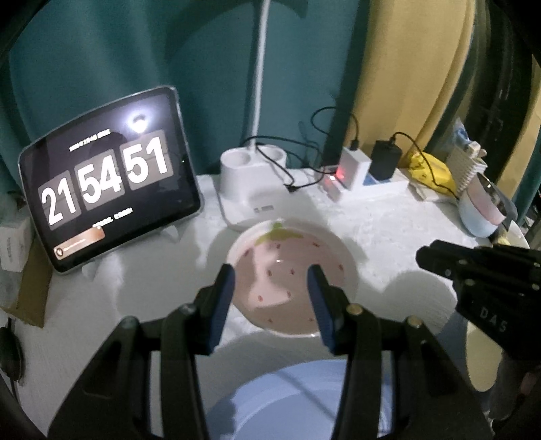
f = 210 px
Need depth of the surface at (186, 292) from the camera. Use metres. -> Around 0.208m
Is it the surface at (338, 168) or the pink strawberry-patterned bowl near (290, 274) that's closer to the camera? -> The pink strawberry-patterned bowl near (290, 274)
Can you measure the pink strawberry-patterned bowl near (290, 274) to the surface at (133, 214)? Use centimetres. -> Around 20.7cm
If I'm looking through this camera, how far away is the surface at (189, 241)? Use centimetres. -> Around 25.2cm
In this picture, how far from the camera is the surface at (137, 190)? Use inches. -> Around 8.6in
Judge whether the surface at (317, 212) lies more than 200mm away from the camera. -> Yes
